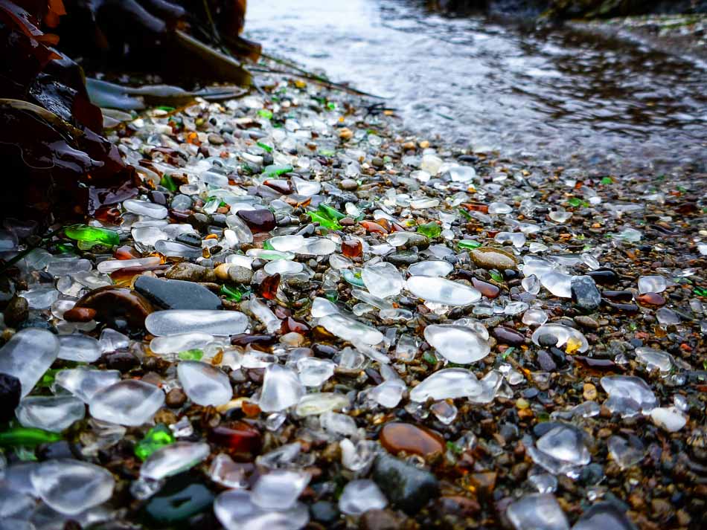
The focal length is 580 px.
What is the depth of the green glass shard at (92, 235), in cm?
20.9
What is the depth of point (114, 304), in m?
0.17
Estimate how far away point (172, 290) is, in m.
0.18
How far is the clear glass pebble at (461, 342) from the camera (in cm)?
17.8
